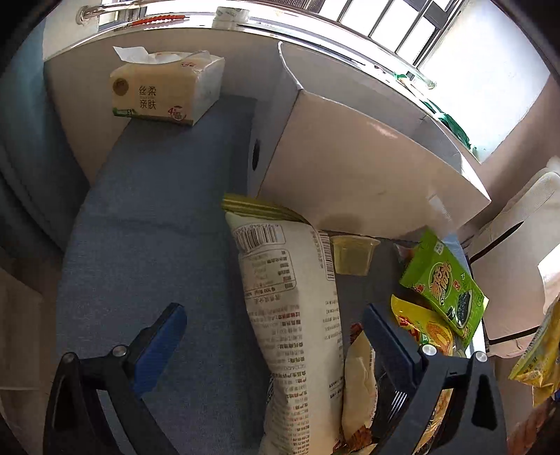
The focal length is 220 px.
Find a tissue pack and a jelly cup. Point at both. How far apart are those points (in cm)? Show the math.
Tissue pack: at (164, 89), depth ≈ 17.2 cm
Jelly cup: at (354, 254), depth ≈ 17.6 cm
Offset in the image plane ≈ 26.6 cm
Depth offset = 17.6 − 17.2 = 0.4 cm
Total distance = √(offset in the image plane² + depth offset²) = √(26.6² + 0.4²) = 26.6 cm
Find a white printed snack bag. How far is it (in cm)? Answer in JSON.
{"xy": [290, 315], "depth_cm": 9.6}
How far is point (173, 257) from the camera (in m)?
0.148
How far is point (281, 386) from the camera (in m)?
0.088
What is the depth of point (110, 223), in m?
0.141
